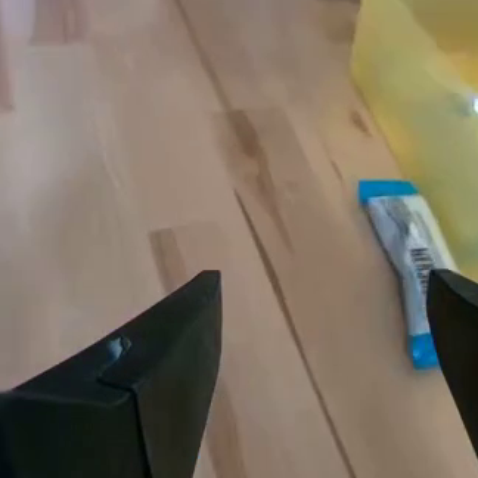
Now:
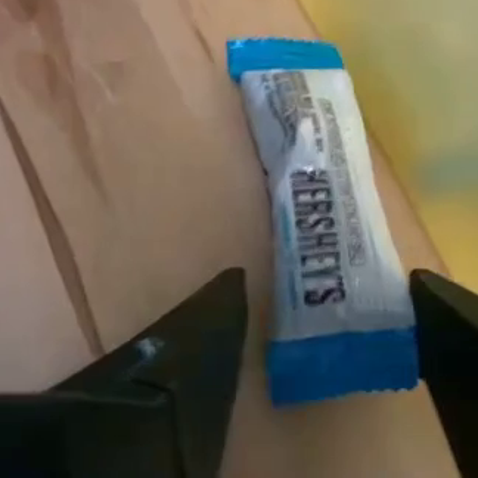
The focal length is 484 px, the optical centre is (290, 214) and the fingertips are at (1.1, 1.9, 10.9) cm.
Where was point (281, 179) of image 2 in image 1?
[403, 252]
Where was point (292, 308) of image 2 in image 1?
[420, 317]
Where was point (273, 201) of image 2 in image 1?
[399, 263]
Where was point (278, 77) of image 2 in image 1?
[390, 201]
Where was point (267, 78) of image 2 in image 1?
[384, 201]
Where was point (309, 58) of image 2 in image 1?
[400, 190]
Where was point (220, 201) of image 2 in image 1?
[356, 258]
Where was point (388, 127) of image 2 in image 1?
[444, 223]
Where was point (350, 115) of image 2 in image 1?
[430, 219]
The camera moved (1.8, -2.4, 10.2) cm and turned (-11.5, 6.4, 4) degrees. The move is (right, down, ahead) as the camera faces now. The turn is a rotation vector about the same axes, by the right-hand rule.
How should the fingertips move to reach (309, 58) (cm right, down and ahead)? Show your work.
Same point in image 1: (400, 190)
Lens distortion: small, but the point shifts too little to triangulate reliably
Depth by eye ~ 12.8 cm
Right of the camera = (x - centre x) * depth / focal length = (309 - 290) * 12.8 / 484 = 0.5 cm
Down from the camera = (y - centre y) * depth / focal length = (58 - 214) * 12.8 / 484 = -4.1 cm
From the fingertips = (right, down, depth) - fingertips = (0.5, -4.1, 12.8) - (1.1, 1.9, 10.9) = (-0.6, -6.0, 1.9) cm
Between the fingers? no
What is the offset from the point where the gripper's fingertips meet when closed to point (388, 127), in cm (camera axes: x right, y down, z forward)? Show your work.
Same point in image 1: (444, 223)
Lens distortion: small, but the point shifts too little to triangulate reliably
Depth by eye ~ 12.8 cm
Right of the camera = (x - centre x) * depth / focal length = (388 - 290) * 12.8 / 484 = 2.6 cm
Down from the camera = (y - centre y) * depth / focal length = (127 - 214) * 12.8 / 484 = -2.3 cm
From the fingertips = (right, down, depth) - fingertips = (2.6, -2.3, 12.8) - (1.1, 1.9, 10.9) = (1.5, -4.2, 1.9) cm
Between the fingers? no
